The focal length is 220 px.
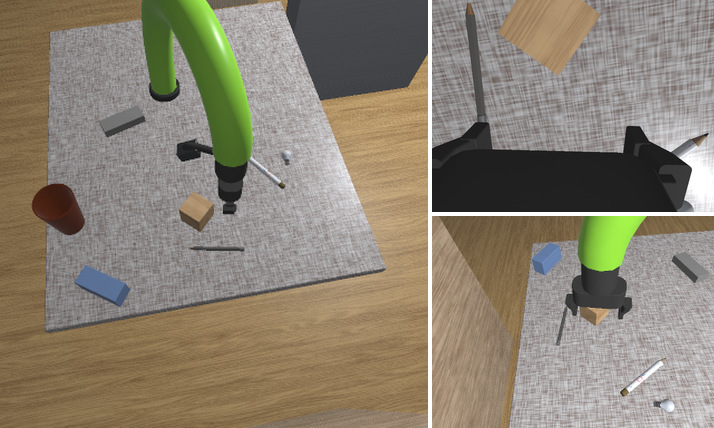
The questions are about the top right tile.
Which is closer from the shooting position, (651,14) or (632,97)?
(651,14)

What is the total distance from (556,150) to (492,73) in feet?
0.389

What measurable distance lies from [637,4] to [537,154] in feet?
0.630

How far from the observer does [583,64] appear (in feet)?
0.772

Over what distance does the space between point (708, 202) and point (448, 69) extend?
0.375m

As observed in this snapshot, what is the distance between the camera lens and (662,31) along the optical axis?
0.224 meters

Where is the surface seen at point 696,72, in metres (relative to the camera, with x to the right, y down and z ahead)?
(0.136, -0.037, 0.238)

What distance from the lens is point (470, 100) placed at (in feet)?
0.818

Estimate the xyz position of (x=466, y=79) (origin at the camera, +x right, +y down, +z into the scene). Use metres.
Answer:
(-0.119, -0.029, 0.241)

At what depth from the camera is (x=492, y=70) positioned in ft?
0.779

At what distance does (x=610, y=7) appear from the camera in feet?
0.709

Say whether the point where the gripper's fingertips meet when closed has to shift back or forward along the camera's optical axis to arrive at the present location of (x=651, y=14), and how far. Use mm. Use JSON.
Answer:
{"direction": "forward", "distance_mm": 71}

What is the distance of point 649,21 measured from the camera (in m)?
0.221

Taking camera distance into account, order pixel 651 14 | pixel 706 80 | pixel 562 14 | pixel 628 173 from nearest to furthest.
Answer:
pixel 628 173
pixel 562 14
pixel 651 14
pixel 706 80

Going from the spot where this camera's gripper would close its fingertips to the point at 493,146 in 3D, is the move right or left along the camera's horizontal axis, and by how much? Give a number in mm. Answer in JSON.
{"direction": "left", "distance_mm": 90}

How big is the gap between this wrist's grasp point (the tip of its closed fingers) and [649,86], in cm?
14.4

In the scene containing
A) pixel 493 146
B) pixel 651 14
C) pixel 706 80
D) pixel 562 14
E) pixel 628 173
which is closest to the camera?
pixel 628 173

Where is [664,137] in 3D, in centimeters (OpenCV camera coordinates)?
(11.3, 3.8, 26.6)

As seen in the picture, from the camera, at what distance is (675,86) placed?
24.4cm

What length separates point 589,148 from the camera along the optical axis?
0.890ft

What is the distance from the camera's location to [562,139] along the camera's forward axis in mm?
267

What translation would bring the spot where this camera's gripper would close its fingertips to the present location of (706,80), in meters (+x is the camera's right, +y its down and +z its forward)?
(0.159, -0.052, 0.094)

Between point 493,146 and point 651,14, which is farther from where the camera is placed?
point 493,146

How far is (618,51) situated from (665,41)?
0.162 ft

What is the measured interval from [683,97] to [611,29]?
11.4 cm

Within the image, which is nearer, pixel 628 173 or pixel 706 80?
pixel 628 173

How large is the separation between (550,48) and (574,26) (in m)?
0.025
